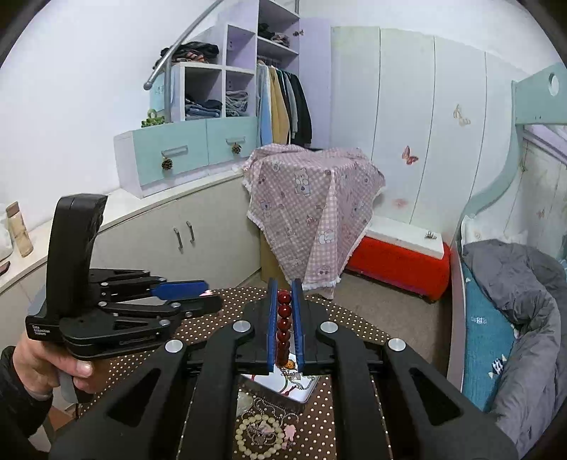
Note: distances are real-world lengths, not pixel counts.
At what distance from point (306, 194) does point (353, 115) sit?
2.754ft

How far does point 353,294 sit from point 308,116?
1.254m

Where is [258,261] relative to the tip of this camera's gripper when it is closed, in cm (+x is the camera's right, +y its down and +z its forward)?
(-16.0, 16.6, 130.9)

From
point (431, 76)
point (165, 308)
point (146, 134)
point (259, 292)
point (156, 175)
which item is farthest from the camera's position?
point (431, 76)

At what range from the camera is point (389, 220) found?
1468 mm

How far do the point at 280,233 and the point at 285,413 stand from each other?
38.44 inches

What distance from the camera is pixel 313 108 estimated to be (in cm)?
141.1

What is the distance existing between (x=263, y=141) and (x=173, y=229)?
716 millimetres

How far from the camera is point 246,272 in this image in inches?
53.66

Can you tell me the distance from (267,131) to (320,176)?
48.6cm

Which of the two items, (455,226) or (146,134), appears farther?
(455,226)

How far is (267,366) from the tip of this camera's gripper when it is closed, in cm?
7.0

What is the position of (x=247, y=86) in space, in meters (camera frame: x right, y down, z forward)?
(-0.201, -0.850, 1.075)

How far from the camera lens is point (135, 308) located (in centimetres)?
12.6

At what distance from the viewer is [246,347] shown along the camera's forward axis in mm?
67

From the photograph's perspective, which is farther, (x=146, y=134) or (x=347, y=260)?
(x=347, y=260)

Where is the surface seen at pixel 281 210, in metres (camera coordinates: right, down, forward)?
(-0.002, -0.108, 1.121)

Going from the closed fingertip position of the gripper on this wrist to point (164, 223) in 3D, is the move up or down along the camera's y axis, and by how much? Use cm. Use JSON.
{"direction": "up", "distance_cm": 6.7}

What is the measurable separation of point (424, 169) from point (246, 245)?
128.3cm

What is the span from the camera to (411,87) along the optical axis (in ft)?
3.380

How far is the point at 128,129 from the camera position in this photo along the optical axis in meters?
0.884

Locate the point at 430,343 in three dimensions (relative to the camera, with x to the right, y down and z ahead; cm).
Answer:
(86.3, 65.9, 93.9)

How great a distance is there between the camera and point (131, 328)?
0.102m

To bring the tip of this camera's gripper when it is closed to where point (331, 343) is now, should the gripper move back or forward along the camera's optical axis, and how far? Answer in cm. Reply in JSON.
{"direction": "back", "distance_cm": 6.2}

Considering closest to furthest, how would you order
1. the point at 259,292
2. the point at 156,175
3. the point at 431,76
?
the point at 259,292, the point at 156,175, the point at 431,76

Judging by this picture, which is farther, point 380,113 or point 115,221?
point 380,113

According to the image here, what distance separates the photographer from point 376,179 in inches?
50.29
